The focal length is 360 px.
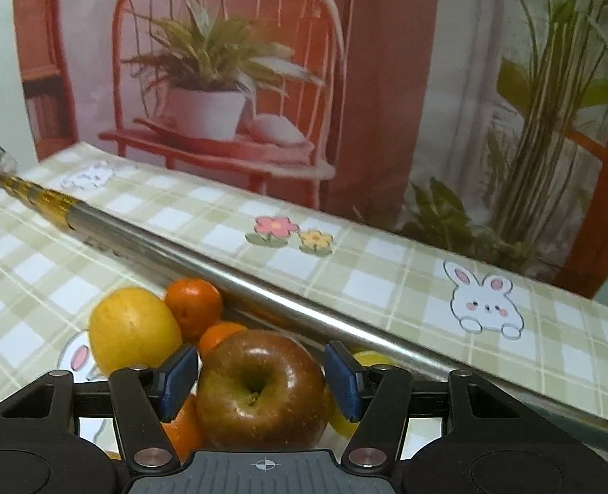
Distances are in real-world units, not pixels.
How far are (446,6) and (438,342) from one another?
394 millimetres

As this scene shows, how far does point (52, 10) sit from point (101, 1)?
0.471 feet

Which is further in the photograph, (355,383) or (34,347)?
(34,347)

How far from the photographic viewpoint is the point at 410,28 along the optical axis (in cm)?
39.1

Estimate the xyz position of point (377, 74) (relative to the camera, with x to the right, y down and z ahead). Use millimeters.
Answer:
(102, -230, 443)

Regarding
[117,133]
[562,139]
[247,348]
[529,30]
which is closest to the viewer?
[247,348]

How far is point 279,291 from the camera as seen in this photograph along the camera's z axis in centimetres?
23.2

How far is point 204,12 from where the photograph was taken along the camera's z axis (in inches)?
17.58

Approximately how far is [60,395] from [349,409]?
0.079 m

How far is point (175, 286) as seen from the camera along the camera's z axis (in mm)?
217

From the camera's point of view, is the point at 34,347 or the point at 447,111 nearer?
the point at 34,347

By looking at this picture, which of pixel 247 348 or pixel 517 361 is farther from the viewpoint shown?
pixel 517 361

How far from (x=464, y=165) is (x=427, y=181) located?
6.1cm

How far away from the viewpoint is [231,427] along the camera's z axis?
11.5cm

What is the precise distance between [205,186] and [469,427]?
38.3 cm

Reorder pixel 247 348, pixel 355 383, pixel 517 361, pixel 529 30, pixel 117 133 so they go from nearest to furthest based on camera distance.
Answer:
1. pixel 355 383
2. pixel 247 348
3. pixel 517 361
4. pixel 529 30
5. pixel 117 133

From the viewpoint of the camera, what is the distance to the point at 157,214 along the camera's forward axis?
342mm

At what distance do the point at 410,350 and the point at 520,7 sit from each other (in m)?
0.435

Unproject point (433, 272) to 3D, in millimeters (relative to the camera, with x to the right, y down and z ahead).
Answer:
(116, 21, 312)

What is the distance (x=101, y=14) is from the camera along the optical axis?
18.63 inches

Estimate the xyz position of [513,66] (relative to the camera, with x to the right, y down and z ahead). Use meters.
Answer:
(0.275, -0.231, 0.369)

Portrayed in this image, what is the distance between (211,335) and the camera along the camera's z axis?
19.9 cm

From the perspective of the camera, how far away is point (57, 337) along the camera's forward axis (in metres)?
0.209
